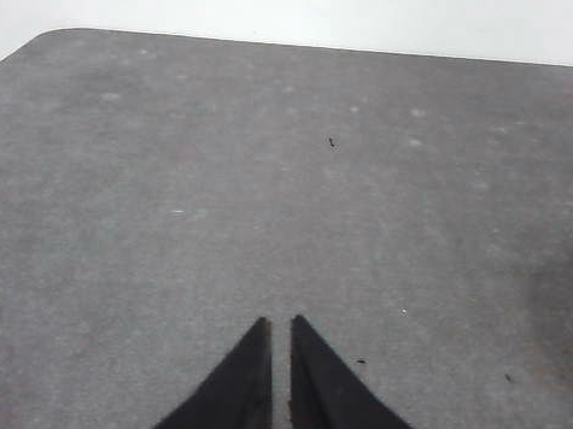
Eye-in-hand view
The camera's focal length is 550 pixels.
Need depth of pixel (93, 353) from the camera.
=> About 26.5 centimeters.
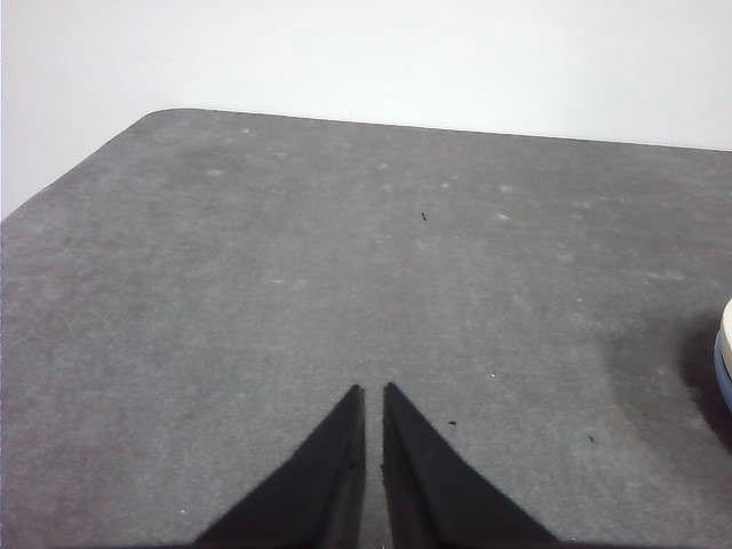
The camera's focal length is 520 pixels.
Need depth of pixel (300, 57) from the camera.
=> About 66.4 centimeters.
